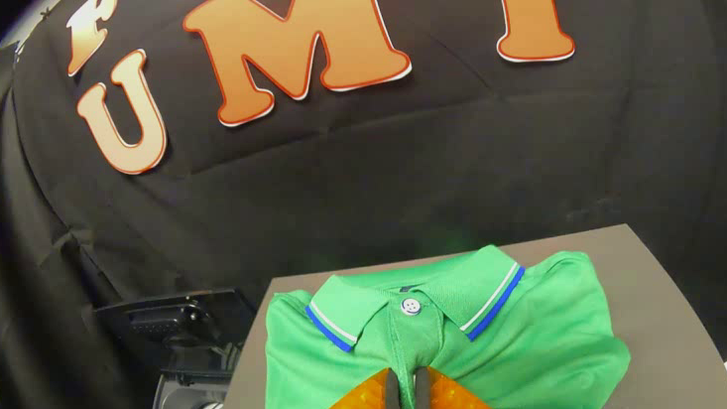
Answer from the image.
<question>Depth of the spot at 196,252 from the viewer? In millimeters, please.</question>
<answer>803</answer>
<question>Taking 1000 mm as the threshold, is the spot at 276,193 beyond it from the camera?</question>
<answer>no</answer>
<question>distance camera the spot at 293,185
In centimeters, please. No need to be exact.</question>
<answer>66</answer>
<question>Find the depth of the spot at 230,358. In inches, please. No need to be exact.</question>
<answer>17</answer>
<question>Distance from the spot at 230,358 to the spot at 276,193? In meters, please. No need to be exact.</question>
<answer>0.40</answer>
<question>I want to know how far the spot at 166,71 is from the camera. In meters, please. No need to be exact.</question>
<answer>0.50</answer>
